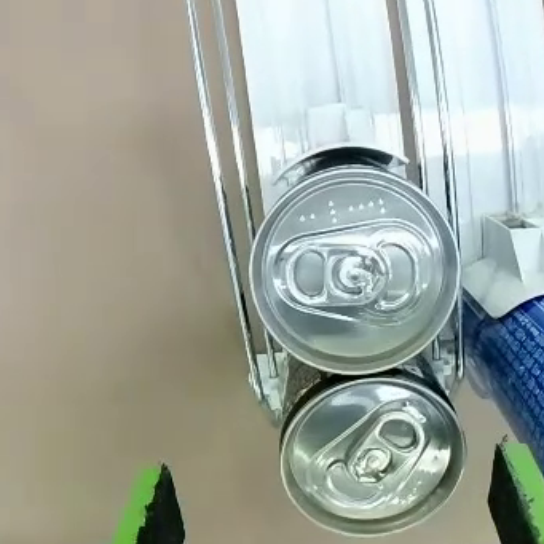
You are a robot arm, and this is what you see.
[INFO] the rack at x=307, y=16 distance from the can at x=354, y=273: 150mm
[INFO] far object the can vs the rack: the rack
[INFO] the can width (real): 50mm
